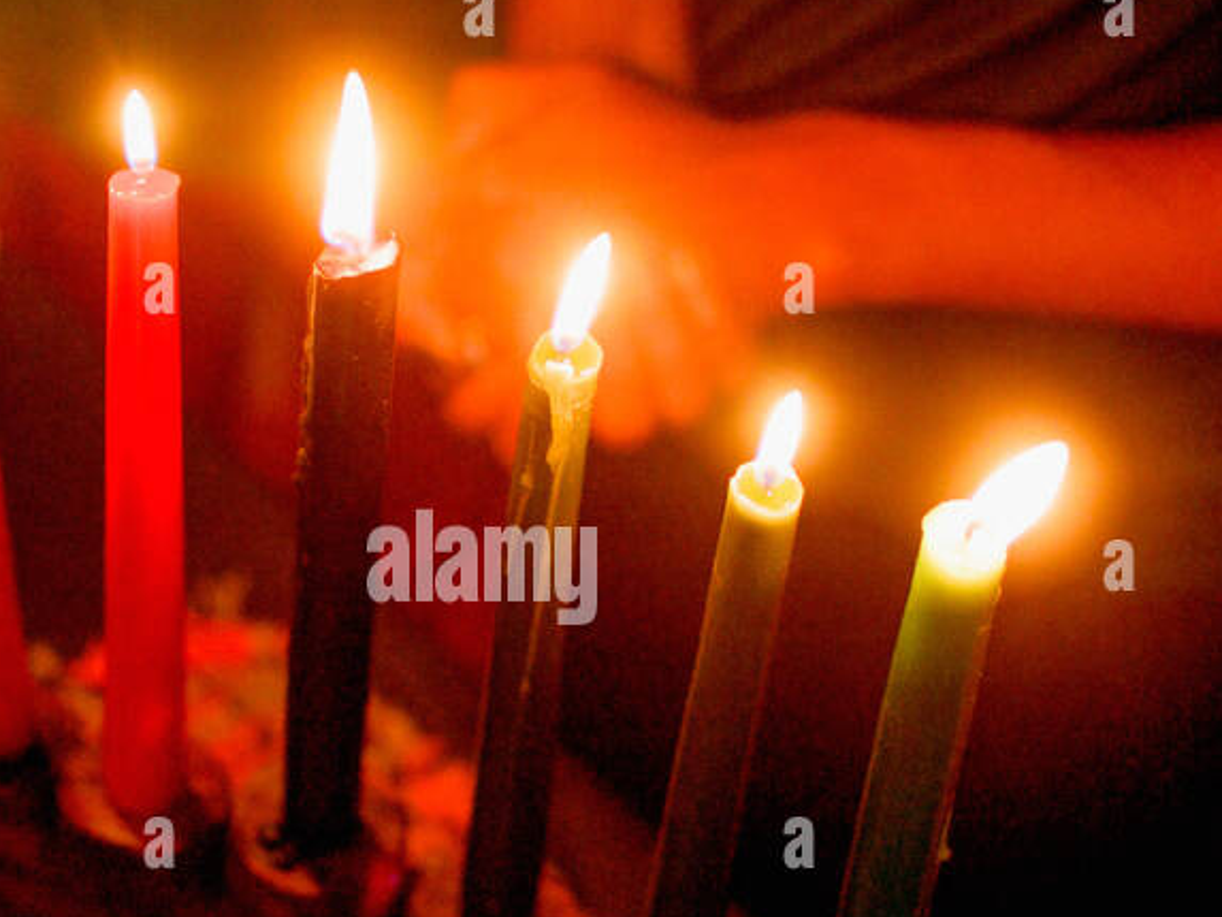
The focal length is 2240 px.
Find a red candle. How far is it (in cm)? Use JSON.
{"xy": [141, 483], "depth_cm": 55.7}
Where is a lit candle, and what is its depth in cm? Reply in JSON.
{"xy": [340, 493], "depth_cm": 55.0}
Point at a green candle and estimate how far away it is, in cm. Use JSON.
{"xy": [913, 794], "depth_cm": 50.8}
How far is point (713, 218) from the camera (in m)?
0.858
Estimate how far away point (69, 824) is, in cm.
64.9
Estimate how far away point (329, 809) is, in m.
0.635
